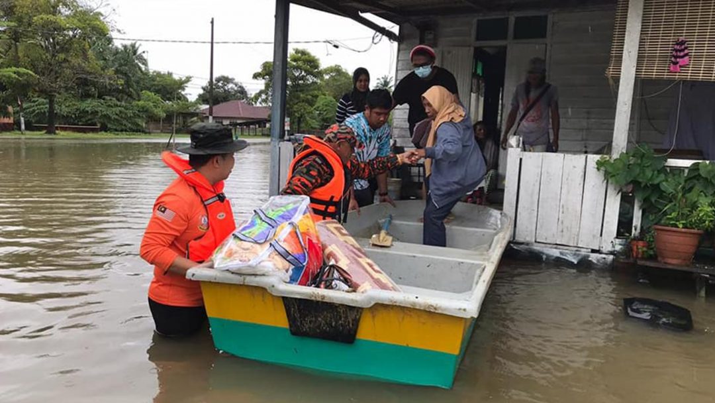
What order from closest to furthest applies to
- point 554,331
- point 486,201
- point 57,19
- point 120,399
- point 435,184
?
point 120,399
point 554,331
point 435,184
point 486,201
point 57,19

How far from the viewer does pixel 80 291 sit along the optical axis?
4457 mm

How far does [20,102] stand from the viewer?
30.0 metres

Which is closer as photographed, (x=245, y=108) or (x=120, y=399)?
(x=120, y=399)

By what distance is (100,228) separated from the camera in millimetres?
6922

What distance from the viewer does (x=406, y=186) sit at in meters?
7.55

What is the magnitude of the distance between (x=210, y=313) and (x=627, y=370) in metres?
2.55

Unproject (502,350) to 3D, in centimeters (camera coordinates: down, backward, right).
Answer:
(100, -351, 97)

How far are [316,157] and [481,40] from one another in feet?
19.2

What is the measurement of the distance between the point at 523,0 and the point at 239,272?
6.75 m

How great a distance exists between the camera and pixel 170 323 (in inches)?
133

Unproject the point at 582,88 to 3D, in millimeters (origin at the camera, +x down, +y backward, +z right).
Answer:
(-1675, -7793, 3336)

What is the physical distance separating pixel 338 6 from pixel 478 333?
5.19m

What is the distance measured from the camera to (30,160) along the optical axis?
49.1 ft

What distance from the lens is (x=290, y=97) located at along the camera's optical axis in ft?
123

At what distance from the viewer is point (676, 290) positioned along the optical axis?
4.81 meters

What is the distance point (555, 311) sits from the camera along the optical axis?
4262mm

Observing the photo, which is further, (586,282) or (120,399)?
(586,282)

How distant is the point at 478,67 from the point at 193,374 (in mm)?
7517

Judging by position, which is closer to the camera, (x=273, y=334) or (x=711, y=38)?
(x=273, y=334)

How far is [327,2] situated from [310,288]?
524cm

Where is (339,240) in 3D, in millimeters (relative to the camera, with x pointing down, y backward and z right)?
(252, -3422, -114)

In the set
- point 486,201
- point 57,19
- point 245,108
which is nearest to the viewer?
point 486,201
